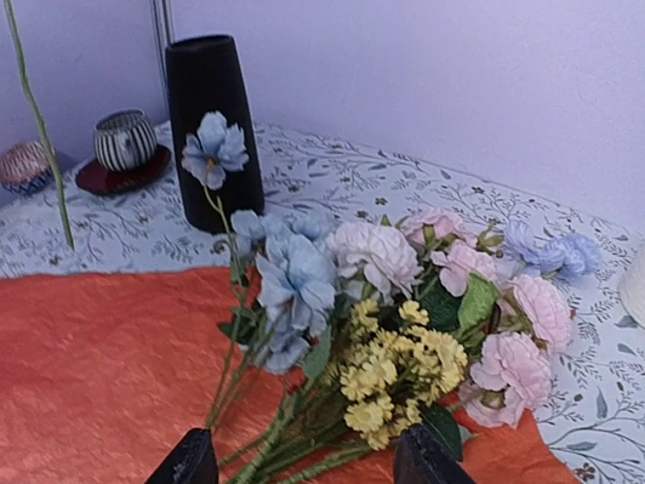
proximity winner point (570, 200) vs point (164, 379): Point (164, 379)
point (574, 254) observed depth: 35.1 cm
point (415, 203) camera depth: 51.9 cm
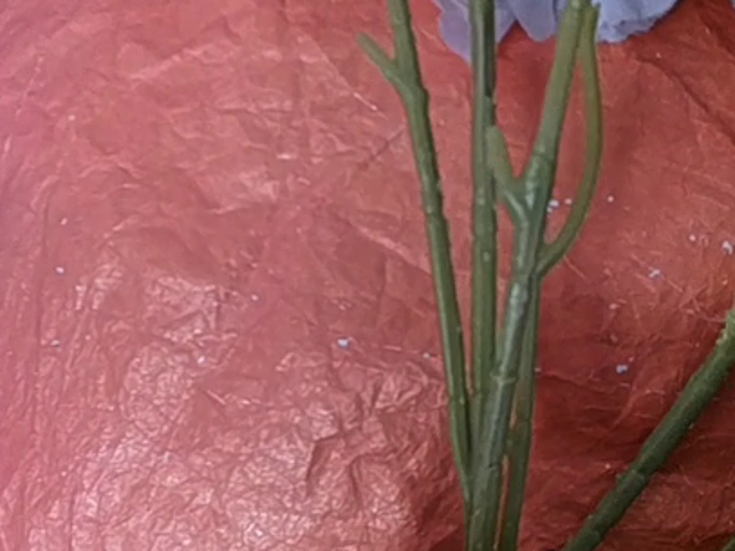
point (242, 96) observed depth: 11.6 cm
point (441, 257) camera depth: 9.9 cm
